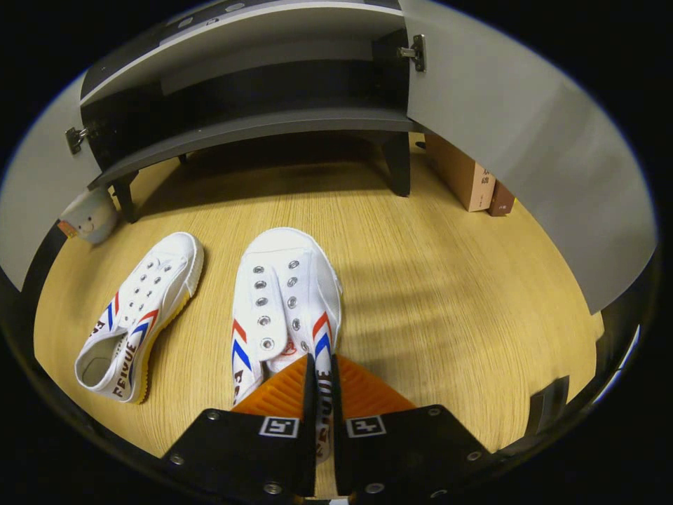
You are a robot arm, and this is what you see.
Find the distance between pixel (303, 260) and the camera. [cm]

17.0 centimetres.

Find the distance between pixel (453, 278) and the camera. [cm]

21.3 centimetres.

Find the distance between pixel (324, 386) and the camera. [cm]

10.3 centimetres.

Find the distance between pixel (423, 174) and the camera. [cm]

35.7 centimetres.

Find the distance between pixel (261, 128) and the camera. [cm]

19.4 centimetres.

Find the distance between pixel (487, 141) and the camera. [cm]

10.7 centimetres.

